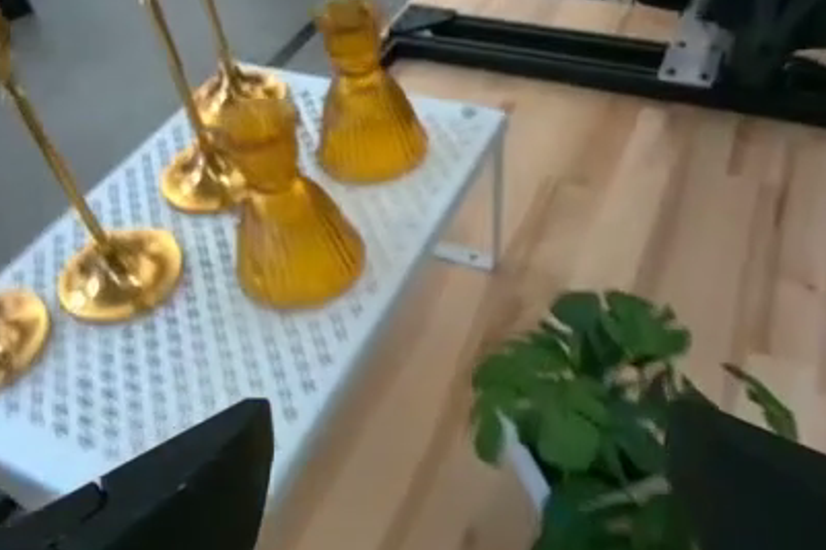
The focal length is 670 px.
Where does the brass candle stick holder at pixel (202, 182) sit laterally compared with the fingertips? Tell me briefly.
Answer: 13.5 cm to the left or so.
How far is the tall holder at pixel (120, 277) from where the fingertips are? Tell me briefly.
Answer: My estimate: 29.1 cm.
If the end effector travels 10 cm straight along where it's pointed, does it stop short of the brass candle stick holder at pixel (202, 182)?
Answer: Yes.
